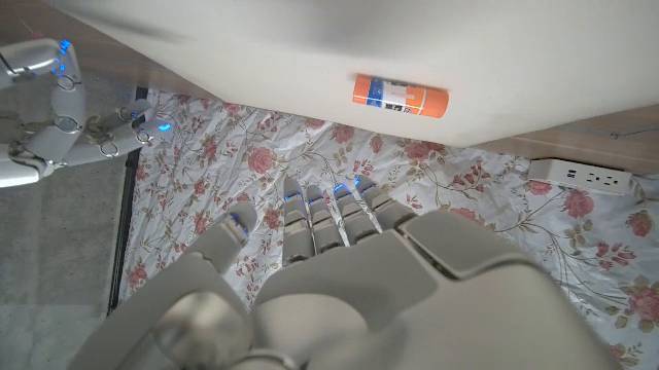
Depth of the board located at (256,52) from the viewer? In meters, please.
0.265 meters, roughly.

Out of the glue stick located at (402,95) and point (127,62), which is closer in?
It's the glue stick located at (402,95).

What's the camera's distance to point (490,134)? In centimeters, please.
Its depth is about 37.3 centimeters.

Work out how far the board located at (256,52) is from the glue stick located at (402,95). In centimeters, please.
That's roughly 17.1 centimeters.

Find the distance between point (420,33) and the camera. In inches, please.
Its depth is about 6.7 inches.

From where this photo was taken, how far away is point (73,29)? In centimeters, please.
I'd estimate 36.9 centimeters.

